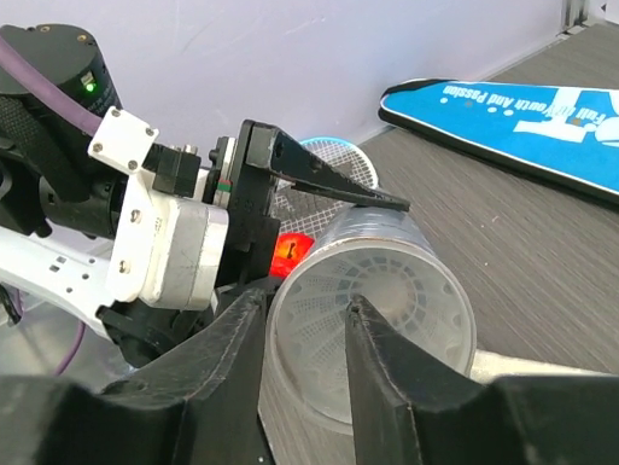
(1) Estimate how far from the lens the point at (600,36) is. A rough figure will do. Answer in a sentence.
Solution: The image puts the point at (600,36) at a depth of 28 inches.
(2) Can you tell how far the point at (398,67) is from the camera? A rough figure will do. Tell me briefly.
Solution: The scene depth at the point at (398,67) is 30 inches.
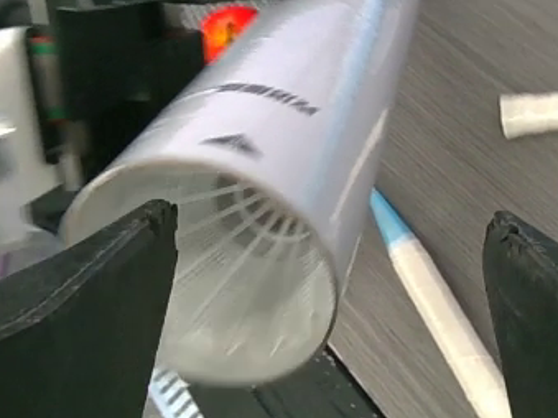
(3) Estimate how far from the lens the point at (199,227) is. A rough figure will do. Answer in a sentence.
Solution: The image puts the point at (199,227) at a depth of 7 inches.
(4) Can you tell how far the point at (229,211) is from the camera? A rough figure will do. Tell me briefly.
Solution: The scene depth at the point at (229,211) is 7 inches.
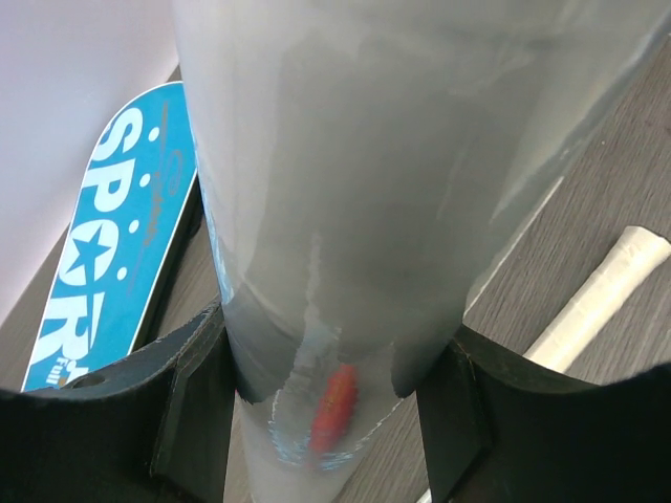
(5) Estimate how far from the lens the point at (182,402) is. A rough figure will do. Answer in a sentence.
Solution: The image puts the point at (182,402) at a depth of 3 inches.
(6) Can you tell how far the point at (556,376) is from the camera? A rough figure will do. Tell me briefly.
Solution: The scene depth at the point at (556,376) is 3 inches.
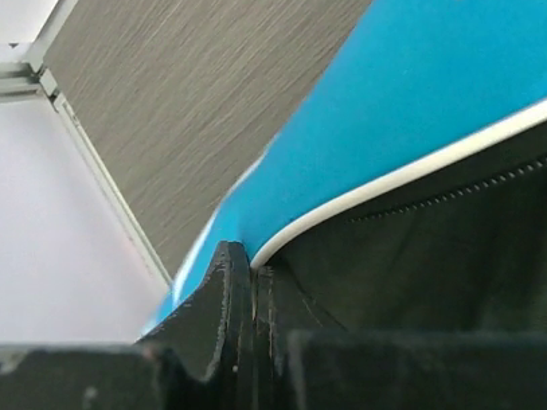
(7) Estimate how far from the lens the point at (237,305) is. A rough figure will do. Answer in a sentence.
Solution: The image puts the point at (237,305) at a depth of 4 inches.
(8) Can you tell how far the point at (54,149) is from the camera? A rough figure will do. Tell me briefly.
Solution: The scene depth at the point at (54,149) is 22 inches.
